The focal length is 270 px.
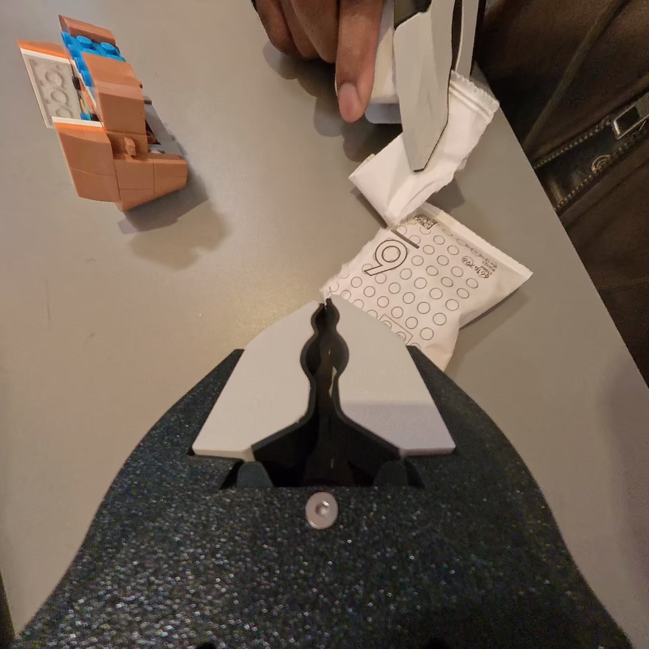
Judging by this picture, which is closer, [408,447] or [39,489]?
[408,447]

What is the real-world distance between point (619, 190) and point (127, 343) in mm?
268

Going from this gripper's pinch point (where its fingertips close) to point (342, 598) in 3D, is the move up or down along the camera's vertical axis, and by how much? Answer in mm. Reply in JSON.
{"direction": "down", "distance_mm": 50}

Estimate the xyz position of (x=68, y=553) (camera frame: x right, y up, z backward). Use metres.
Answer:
(-0.114, -0.103, -0.122)

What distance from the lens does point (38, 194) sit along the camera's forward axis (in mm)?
163

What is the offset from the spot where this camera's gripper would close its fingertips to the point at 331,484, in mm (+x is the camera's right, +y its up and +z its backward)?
(4, -85, 15)

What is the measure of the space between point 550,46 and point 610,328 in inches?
6.40

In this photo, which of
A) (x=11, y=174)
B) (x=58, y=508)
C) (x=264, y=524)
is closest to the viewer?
(x=264, y=524)

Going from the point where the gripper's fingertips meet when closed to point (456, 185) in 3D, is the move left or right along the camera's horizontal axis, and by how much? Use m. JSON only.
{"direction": "right", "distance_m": 0.081}

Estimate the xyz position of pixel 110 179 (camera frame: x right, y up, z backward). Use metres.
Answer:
(-0.102, 0.069, -0.129)

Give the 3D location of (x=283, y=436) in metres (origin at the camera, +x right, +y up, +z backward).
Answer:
(-0.010, -0.027, -0.067)

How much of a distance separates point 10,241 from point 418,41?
0.764 feet

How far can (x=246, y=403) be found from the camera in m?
0.075

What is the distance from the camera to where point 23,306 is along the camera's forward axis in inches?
5.80

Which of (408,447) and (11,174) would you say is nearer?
(408,447)

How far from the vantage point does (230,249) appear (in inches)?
6.15

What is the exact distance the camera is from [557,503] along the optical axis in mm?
127

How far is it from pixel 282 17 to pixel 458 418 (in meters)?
0.228

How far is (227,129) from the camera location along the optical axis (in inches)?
6.87

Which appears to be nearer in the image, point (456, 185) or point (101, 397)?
point (101, 397)

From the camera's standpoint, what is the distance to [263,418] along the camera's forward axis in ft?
0.233

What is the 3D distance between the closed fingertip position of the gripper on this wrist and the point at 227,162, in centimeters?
11.2

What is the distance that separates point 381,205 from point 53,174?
19.9cm

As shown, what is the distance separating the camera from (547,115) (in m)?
0.163

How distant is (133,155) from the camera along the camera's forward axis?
0.423 ft

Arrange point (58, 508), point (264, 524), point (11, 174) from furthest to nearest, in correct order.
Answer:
point (11, 174) > point (58, 508) > point (264, 524)

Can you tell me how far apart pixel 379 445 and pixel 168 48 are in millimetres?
280
